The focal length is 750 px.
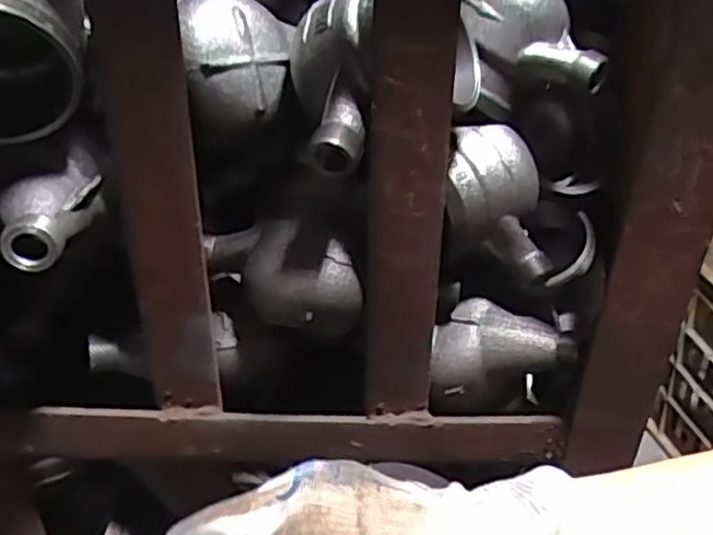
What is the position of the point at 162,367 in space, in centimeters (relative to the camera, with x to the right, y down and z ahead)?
(-11.5, 6.0, 46.5)

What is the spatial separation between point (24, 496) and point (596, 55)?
0.48 meters

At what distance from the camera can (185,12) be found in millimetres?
390

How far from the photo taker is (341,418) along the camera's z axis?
0.48m

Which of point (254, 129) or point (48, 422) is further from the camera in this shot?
point (48, 422)

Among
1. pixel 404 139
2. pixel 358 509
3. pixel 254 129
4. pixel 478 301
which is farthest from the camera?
pixel 478 301

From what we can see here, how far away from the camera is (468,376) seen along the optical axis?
463 millimetres

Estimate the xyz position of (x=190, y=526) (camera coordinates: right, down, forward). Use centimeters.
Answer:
(-5.4, 8.6, 25.4)

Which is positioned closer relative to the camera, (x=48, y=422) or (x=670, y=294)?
(x=670, y=294)

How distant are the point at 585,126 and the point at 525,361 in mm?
165

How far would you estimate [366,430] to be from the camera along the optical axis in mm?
477

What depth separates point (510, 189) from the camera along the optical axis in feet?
1.43

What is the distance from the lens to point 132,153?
390mm

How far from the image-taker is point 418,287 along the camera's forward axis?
1.393 ft

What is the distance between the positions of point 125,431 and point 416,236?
9.02 inches

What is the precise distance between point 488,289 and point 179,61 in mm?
221

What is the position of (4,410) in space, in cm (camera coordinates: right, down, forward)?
(-21.7, 9.0, 49.4)

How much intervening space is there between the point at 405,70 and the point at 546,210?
210 mm

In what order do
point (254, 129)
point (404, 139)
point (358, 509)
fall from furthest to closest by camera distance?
point (254, 129), point (404, 139), point (358, 509)

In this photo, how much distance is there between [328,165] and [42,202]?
0.448 ft

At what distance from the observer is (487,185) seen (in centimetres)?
42.9

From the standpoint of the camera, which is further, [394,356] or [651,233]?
[394,356]

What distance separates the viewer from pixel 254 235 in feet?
1.42
